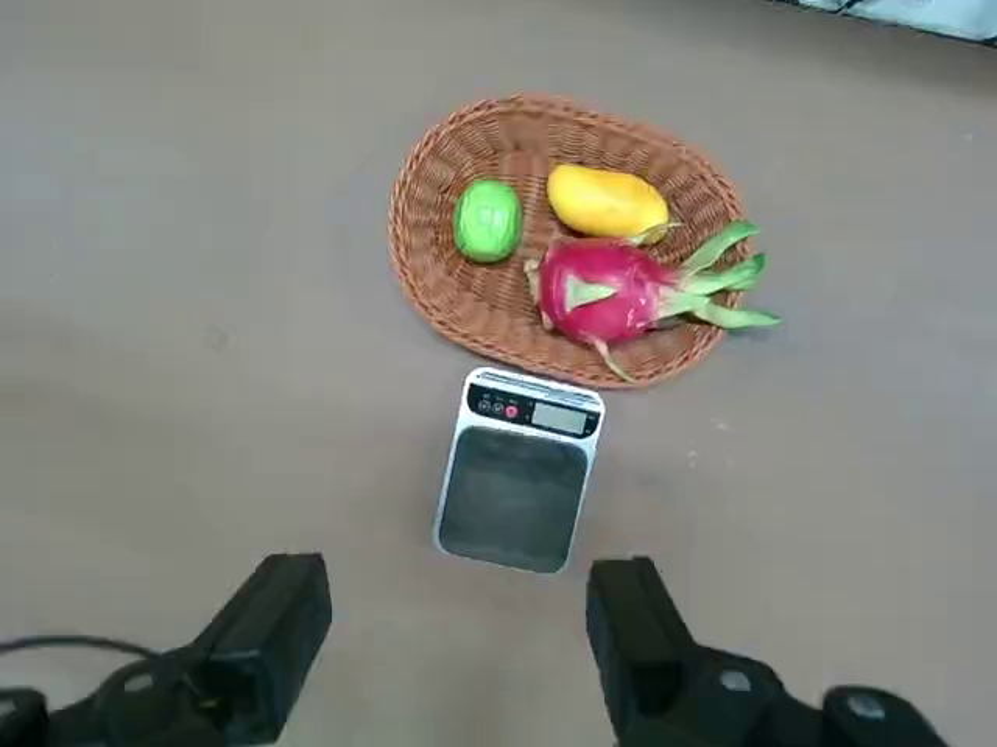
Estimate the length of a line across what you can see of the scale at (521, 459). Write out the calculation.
Real size: about 14.6 cm
Edge pixels: (448, 456), (585, 485)
Size in the image = sqrt((585 - 448)^2 + (485 - 456)^2) = 140 px
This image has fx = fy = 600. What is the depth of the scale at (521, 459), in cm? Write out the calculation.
Distance = focal length * real size / size in the image = 600 * 14.6 / 140 = 62.6 cm
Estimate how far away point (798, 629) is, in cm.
66.8
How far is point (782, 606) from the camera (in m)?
0.665
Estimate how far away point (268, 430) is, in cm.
65.4
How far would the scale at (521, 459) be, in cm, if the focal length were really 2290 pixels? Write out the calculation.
Distance = focal length * real size / size in the image = 2290 * 14.6 / 140 = 238.8 cm
